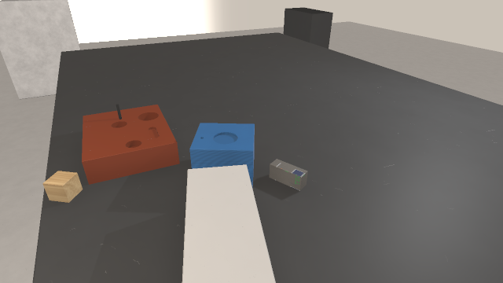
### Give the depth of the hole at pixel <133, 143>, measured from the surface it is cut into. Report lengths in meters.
0.010

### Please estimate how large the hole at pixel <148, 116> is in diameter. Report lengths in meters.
0.036

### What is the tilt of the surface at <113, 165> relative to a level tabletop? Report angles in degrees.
90

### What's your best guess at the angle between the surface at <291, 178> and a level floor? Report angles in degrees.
89

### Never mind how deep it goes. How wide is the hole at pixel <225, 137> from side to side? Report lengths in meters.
0.036

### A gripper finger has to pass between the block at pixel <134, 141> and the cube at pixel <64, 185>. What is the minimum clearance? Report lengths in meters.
0.012

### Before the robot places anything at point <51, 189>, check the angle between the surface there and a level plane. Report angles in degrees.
90

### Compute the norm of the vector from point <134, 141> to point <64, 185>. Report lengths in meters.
0.118

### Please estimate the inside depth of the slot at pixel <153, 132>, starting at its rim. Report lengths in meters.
0.004

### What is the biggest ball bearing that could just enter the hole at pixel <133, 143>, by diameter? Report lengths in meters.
0.024

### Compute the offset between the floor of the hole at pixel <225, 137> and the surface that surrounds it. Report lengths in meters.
0.004

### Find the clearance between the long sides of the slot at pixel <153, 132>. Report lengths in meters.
0.013

